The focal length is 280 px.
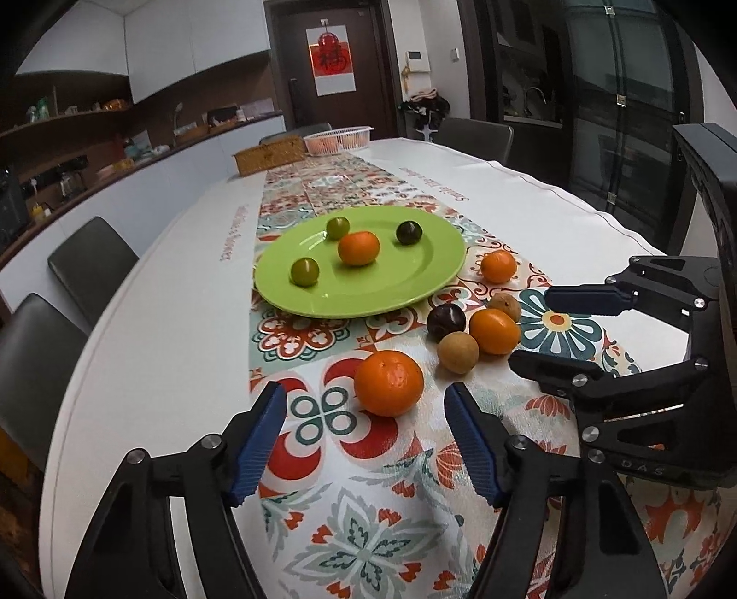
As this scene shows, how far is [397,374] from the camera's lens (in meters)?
0.152

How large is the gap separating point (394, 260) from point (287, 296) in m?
0.116

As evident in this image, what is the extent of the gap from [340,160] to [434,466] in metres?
0.866

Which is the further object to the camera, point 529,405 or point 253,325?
point 253,325

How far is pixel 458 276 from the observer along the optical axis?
263 mm

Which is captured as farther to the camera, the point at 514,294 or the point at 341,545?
the point at 514,294

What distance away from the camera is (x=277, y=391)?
0.112 metres

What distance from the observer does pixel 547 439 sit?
13.3cm

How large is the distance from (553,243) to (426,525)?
33.9 centimetres

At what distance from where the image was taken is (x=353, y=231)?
0.349 m

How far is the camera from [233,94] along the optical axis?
1.461m

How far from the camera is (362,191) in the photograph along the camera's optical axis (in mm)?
496

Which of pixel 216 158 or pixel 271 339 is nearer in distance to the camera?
pixel 271 339

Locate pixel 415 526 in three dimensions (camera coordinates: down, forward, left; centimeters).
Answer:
(10.9, 11.3, -2.6)

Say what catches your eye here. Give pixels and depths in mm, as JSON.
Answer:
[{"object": "green plate", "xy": [323, 300], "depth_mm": 237}, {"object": "patterned runner", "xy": [369, 530], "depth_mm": 115}]

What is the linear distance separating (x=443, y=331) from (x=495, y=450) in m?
0.127

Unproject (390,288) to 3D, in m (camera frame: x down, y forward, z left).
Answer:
(-0.022, 0.246, -0.022)

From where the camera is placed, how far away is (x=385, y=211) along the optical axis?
356mm
